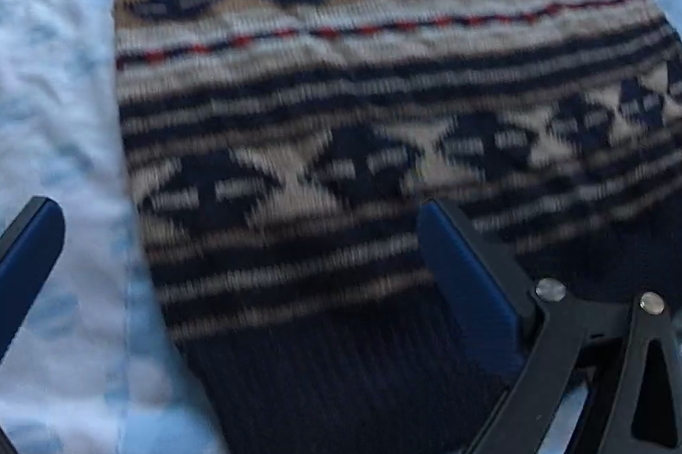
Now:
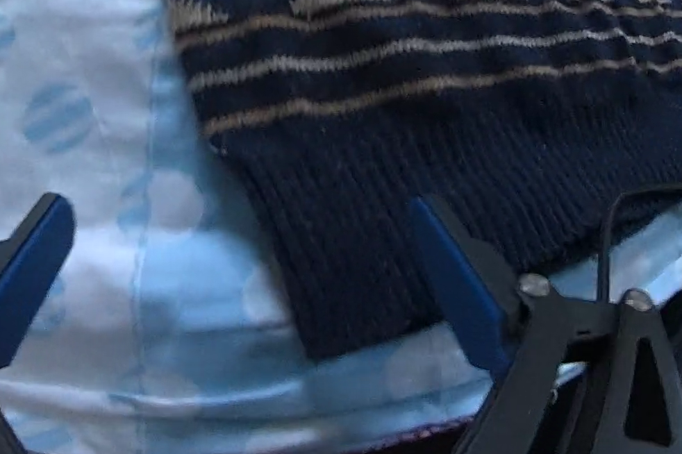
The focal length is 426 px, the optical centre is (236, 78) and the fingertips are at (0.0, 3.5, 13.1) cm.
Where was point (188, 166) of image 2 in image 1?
[159, 356]
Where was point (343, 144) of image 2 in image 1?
[288, 345]
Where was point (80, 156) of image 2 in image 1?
[70, 342]
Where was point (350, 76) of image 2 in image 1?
[297, 286]
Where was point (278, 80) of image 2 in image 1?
[232, 299]
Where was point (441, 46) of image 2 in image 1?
[387, 249]
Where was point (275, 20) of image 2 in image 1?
[231, 238]
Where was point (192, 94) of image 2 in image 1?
[159, 303]
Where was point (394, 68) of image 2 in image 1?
[338, 278]
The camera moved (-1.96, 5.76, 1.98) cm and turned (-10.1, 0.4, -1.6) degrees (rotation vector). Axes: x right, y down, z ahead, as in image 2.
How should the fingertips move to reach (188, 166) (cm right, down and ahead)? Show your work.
Match in image 1: (159, 356)
Lens distortion: too large to triangulate
Depth by eye: about 14.1 cm
Right of the camera = (x - centre x) * depth / focal length = (188 - 236) * 14.1 / 426 = -1.6 cm
Down from the camera = (y - centre y) * depth / focal length = (166 - 78) * 14.1 / 426 = 2.9 cm
Offset = (right, down, depth) - fingertips = (-1.6, 2.9, 14.1) - (0.0, 3.5, 13.1) = (-1.6, -0.6, 1.0) cm
Would the fingertips close on that exact spot? maybe
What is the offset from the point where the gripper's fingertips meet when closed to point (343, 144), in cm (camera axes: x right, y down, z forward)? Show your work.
Match in image 1: (288, 345)
Lens distortion: too large to triangulate
Depth by eye: about 13.7 cm
Right of the camera = (x - centre x) * depth / focal length = (343 - 236) * 13.7 / 426 = 3.4 cm
Down from the camera = (y - centre y) * depth / focal length = (144 - 78) * 13.7 / 426 = 2.1 cm
Offset = (right, down, depth) - fingertips = (3.4, 2.1, 13.7) - (0.0, 3.5, 13.1) = (3.4, -1.4, 0.6) cm
Would the fingertips close on that exact spot? maybe
